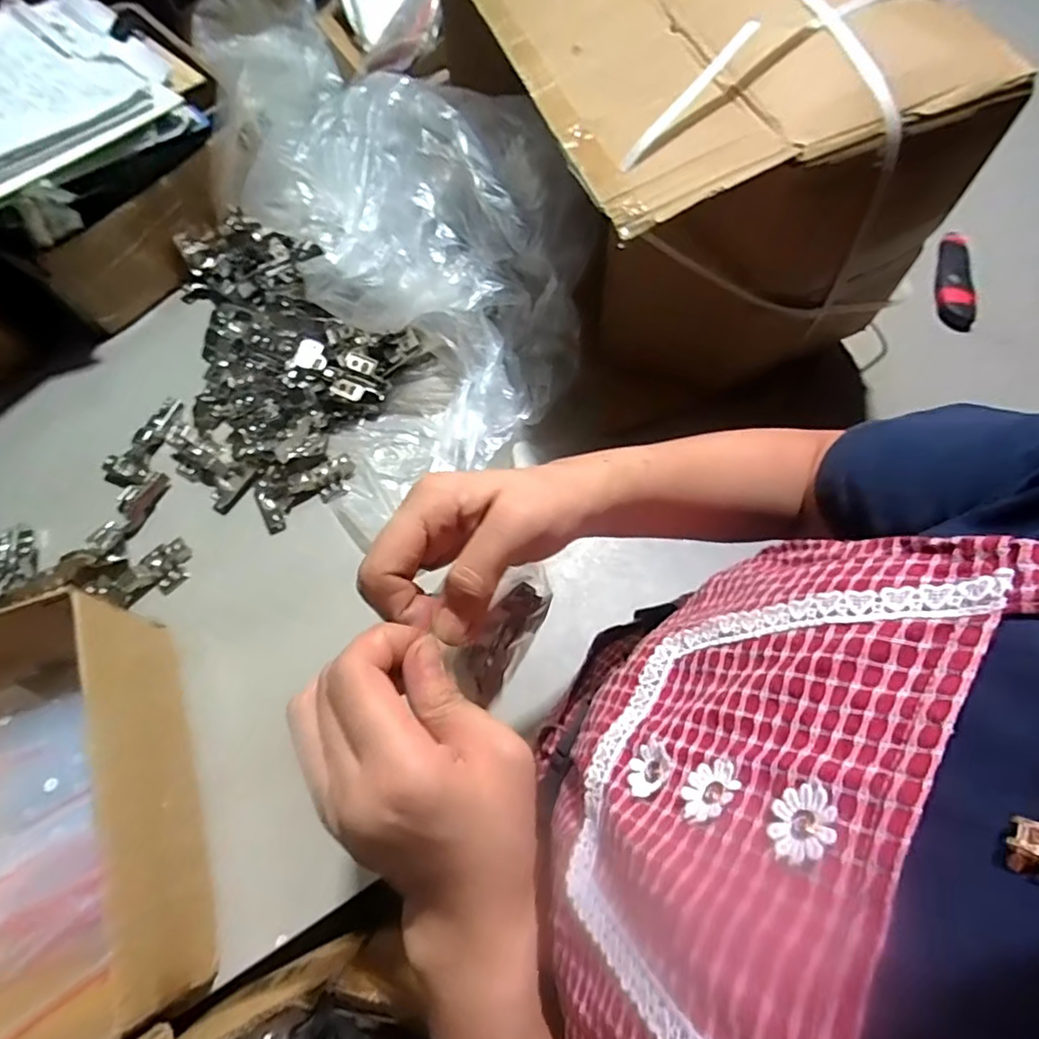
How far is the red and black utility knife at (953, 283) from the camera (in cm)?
69.4
